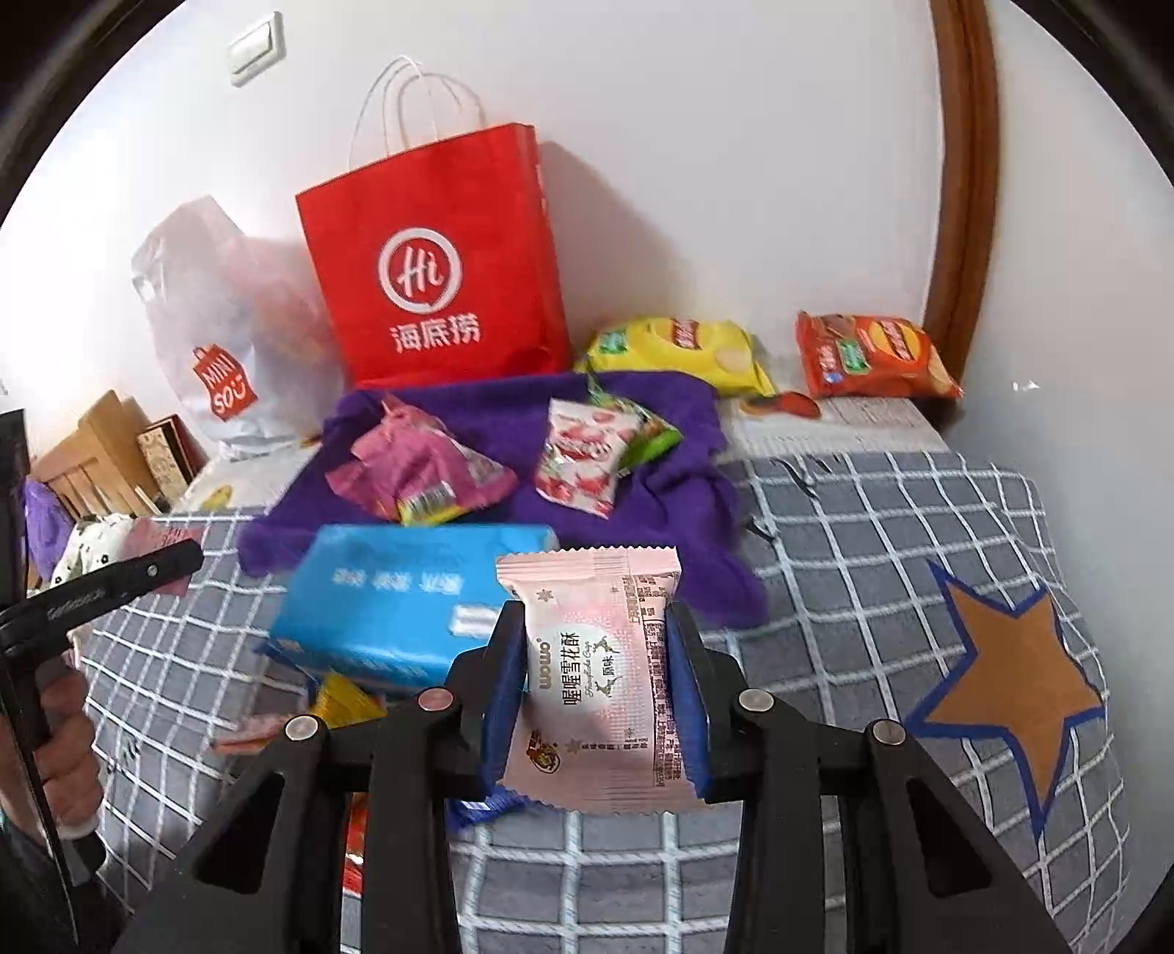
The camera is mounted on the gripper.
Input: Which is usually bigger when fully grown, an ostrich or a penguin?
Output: An ostrich is usually bigger than a penguin.
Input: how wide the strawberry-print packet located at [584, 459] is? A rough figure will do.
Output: About 6 centimetres across.
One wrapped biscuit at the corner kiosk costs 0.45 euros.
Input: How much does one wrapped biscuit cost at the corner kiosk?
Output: 0.45 euros
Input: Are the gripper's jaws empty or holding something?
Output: The jaws are holding a small packet.
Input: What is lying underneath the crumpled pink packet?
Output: A purple cloth is lying underneath it.
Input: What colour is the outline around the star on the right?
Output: The star's outline is blue.
